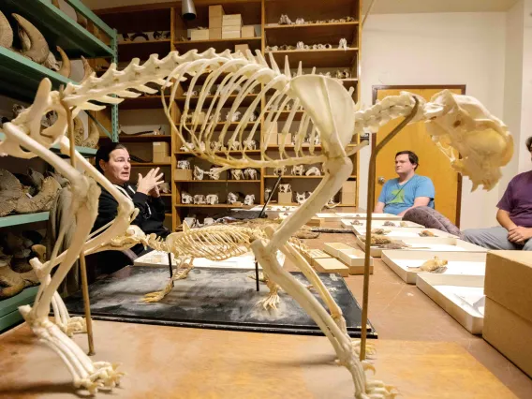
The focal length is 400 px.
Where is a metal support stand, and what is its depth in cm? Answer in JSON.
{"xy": [369, 218], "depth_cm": 86.6}
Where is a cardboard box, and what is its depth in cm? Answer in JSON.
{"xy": [332, 266], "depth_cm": 145.1}
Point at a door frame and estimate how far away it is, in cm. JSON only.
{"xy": [409, 88], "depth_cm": 354.1}
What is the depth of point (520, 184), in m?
2.332
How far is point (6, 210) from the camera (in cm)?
160.1
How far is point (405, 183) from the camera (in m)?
2.935
